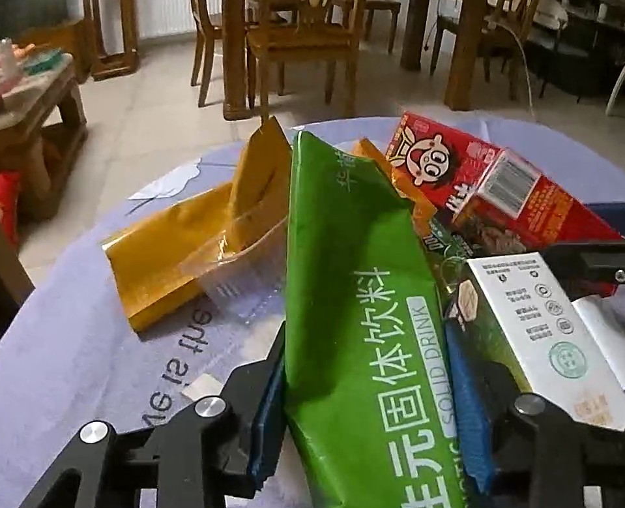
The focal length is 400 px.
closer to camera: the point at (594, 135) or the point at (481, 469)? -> The point at (481, 469).
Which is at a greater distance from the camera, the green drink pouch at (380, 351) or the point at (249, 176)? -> The point at (249, 176).
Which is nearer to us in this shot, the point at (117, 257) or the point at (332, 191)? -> The point at (332, 191).
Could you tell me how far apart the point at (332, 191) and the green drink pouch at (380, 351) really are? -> 5.6 cm.
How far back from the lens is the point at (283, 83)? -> 213.7 cm.
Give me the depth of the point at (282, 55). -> 148.8 cm.
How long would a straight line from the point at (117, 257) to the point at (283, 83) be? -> 217.0 cm.
